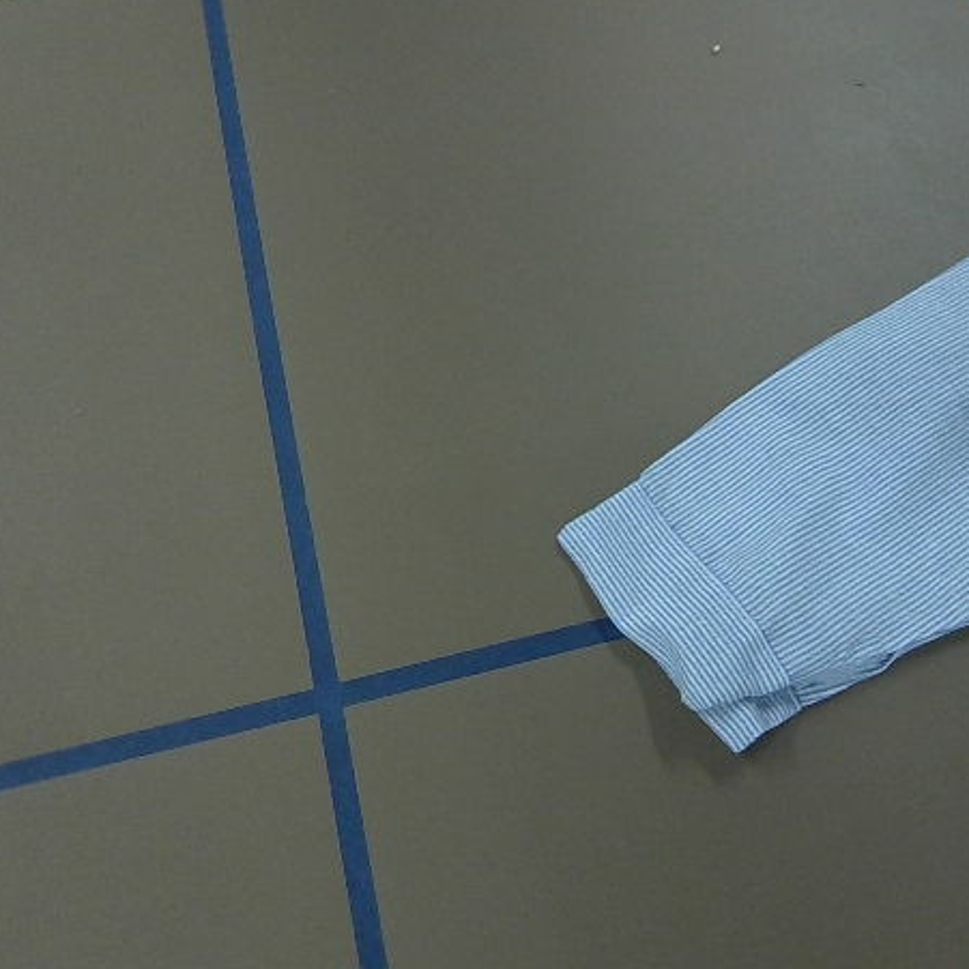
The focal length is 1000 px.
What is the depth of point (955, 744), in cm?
39.6
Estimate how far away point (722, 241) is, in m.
0.48
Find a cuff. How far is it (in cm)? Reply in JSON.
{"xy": [652, 583], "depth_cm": 41.2}
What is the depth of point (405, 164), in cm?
48.8
